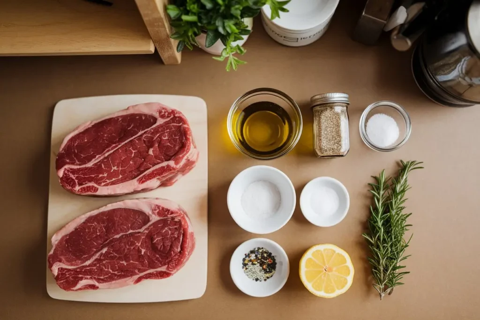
depth from camera for the rosemary sprig
1. 157.1 centimeters
2. 76.0 centimeters
3. 324.8 centimeters

2

distance from the white ceramic bowl @ <260, 176> to the raw steak @ <121, 245>?
1. 8.0 centimeters
2. 13.8 centimeters
3. 23.9 centimeters
4. 41.2 centimeters

3

If you measured straight from the glass mason jar @ <331, 124> to the rosemary sprig @ <388, 228> with a ruler, what would you get?
1. 4.6 centimeters
2. 9.3 centimeters
3. 37.0 centimeters
4. 18.5 centimeters

4

What is the Euclidean distance between the light wood tray @ <176, 192> and the glass bowl of olive oil @ <264, 123>?
1. 37.5 centimeters
2. 54.4 centimeters
3. 17.9 centimeters
4. 25.9 centimeters

3

